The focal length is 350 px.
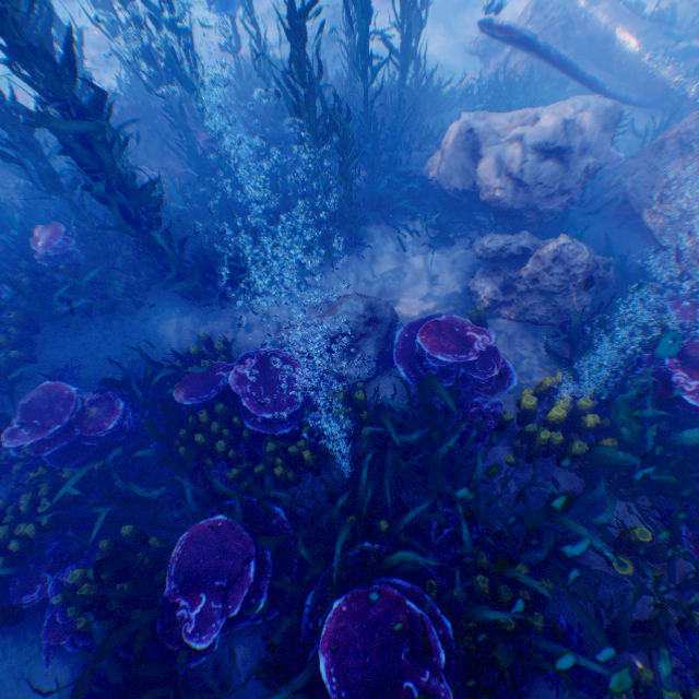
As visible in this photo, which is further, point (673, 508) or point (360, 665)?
point (673, 508)

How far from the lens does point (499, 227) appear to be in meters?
7.91

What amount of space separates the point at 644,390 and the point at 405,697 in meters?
4.44

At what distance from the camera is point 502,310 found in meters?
6.17

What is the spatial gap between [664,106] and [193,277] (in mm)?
12959

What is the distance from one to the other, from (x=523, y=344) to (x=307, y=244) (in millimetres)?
4498

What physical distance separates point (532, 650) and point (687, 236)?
6.43 m

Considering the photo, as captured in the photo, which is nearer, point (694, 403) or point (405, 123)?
point (694, 403)

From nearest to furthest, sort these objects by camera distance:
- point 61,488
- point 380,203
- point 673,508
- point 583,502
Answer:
point 673,508 < point 583,502 < point 61,488 < point 380,203

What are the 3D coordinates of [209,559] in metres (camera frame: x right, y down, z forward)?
(-1.43, 2.15, 3.57)

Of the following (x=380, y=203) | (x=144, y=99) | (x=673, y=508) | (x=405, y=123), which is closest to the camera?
(x=673, y=508)

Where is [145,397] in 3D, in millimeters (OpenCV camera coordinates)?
(-3360, 784, 5766)

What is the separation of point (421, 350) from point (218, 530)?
3.67 metres

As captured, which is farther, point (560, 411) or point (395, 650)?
point (560, 411)

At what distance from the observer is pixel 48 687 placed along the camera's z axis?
3.70m

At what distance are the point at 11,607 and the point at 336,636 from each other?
3911 millimetres

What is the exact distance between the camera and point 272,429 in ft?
16.6

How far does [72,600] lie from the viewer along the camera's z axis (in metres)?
3.13

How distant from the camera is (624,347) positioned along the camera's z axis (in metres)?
4.86

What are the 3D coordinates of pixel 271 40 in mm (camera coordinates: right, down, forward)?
(-3673, -14511, 16438)

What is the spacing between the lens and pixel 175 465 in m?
4.80

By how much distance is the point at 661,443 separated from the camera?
4.23 m

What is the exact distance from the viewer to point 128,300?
6.68 metres
